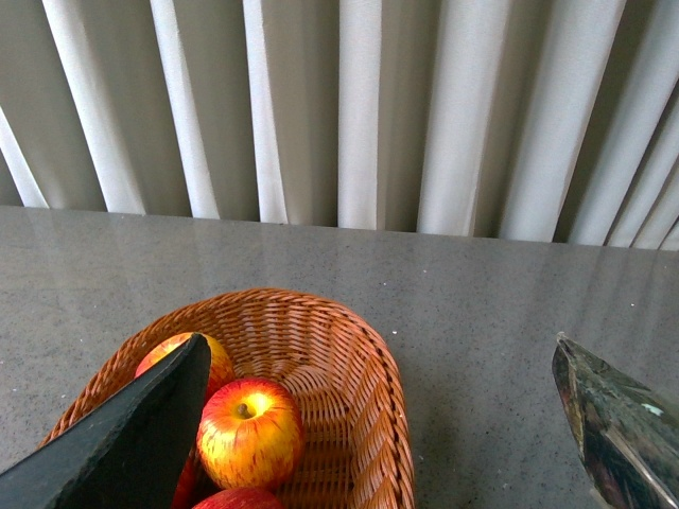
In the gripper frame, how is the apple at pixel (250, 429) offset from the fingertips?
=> left by 64 mm, down by 155 mm and forward by 98 mm
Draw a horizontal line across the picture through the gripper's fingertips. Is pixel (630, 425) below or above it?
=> below
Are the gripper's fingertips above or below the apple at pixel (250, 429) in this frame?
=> above
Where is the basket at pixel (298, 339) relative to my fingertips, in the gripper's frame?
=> left by 47 mm, down by 202 mm and forward by 238 mm
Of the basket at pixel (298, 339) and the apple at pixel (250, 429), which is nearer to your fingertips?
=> apple
